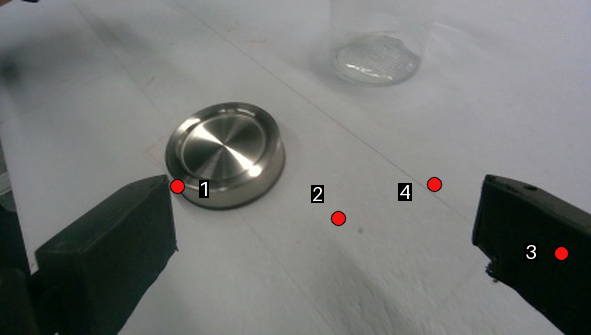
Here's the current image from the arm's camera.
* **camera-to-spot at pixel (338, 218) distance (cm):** 17.2
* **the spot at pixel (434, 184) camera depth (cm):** 18.1
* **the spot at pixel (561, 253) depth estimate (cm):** 6.3
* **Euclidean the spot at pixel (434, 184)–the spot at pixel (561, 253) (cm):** 12.1
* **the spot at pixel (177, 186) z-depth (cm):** 18.3
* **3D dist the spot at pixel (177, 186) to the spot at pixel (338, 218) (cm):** 9.7
